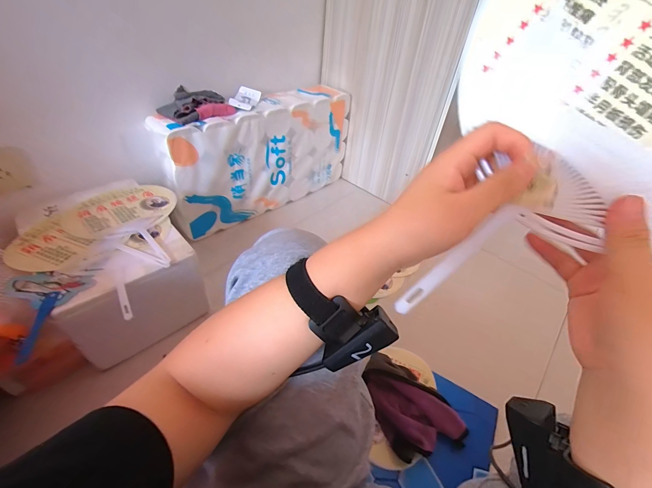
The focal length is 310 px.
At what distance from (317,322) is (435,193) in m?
0.127

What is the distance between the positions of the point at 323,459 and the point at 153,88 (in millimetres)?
855

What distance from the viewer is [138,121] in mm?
766

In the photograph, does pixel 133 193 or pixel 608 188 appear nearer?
pixel 608 188

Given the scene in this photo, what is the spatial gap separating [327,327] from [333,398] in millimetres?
123

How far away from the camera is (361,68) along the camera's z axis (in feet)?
3.175

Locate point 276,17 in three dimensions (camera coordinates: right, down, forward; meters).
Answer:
(-0.152, -0.695, 0.942)

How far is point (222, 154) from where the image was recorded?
827mm

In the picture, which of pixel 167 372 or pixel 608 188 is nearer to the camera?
pixel 608 188

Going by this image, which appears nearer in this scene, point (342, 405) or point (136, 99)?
point (342, 405)

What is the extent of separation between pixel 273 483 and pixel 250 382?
5.42 inches

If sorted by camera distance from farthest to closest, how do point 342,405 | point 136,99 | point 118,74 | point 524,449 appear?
point 136,99 → point 118,74 → point 342,405 → point 524,449

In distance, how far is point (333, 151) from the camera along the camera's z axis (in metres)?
1.120

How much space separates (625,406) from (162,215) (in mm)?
739

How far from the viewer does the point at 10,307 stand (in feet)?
1.623

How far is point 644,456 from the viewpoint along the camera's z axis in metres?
0.171

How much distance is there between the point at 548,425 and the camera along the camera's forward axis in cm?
23.3

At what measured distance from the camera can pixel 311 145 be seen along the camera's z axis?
3.354ft

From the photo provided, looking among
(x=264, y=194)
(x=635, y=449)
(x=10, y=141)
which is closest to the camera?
(x=635, y=449)

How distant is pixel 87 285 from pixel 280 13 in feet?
3.028

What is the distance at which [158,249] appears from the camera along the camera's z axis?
602 millimetres

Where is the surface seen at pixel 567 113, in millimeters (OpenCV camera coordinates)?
(155, -84, 197)

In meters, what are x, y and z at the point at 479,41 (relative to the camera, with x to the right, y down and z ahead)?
(0.105, -0.139, 0.211)
